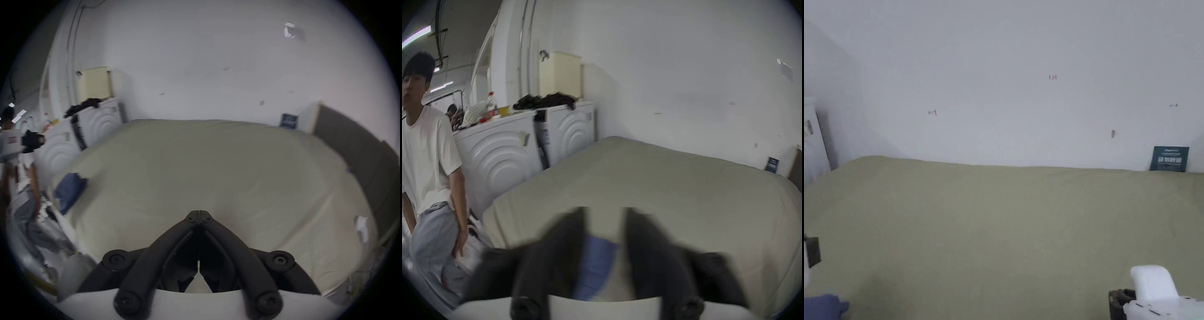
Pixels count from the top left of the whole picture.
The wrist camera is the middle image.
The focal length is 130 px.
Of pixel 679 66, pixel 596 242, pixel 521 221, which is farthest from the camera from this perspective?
pixel 679 66

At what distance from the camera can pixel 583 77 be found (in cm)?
128.6

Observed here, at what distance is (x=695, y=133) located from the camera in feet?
2.99

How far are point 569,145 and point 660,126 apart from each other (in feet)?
2.65

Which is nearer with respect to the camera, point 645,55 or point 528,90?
point 645,55

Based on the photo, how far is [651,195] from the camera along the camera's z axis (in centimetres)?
54.2

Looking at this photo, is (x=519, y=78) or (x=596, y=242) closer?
(x=596, y=242)

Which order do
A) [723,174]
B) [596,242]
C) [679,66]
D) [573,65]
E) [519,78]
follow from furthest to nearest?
1. [519,78]
2. [573,65]
3. [679,66]
4. [723,174]
5. [596,242]

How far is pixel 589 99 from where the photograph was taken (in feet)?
4.50

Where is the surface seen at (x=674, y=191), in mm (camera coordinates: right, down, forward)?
(336, 152, 551)

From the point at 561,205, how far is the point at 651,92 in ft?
3.56

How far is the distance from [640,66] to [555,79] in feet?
2.50

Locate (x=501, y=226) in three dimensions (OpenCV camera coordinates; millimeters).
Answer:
(-393, 264, 380)

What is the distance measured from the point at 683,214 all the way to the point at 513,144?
36.02 inches

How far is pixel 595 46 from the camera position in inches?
41.14

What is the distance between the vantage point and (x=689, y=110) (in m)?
0.88

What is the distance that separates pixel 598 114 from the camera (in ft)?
4.54

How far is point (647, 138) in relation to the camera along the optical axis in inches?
46.48

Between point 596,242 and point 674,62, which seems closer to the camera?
point 596,242

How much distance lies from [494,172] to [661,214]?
0.85 m

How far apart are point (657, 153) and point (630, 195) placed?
1.655 ft

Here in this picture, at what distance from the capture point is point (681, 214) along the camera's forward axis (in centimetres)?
42.7

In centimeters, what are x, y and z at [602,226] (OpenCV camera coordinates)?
(0.1, 23.0, 42.0)
